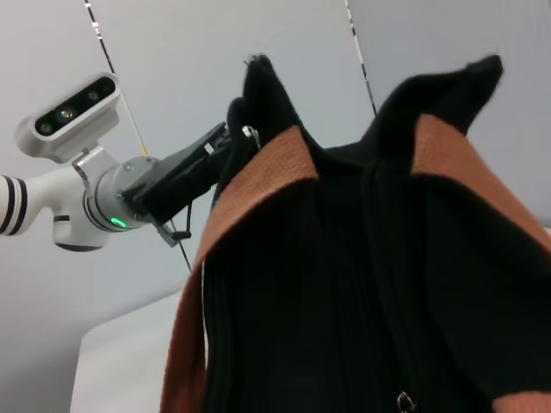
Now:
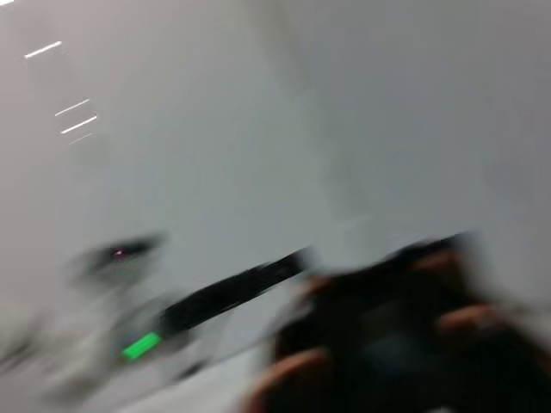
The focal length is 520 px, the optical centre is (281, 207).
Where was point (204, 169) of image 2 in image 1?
[204, 70]
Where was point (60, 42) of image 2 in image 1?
out of view
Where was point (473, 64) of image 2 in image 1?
out of view
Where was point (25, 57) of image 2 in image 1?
out of view
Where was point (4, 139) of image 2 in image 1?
out of view
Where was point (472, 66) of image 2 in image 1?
out of view
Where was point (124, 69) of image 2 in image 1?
out of view
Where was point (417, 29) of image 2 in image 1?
out of view
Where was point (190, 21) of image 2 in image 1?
out of view
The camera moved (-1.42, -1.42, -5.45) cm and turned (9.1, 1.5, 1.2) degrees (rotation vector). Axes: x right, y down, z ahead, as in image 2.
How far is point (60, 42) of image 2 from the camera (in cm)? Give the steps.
Match in image 1: out of view, so can't triangulate
Estimated depth ≈ 82.6 cm
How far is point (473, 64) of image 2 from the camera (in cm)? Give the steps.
Match in image 1: out of view, so can't triangulate
Estimated depth ≈ 66.1 cm
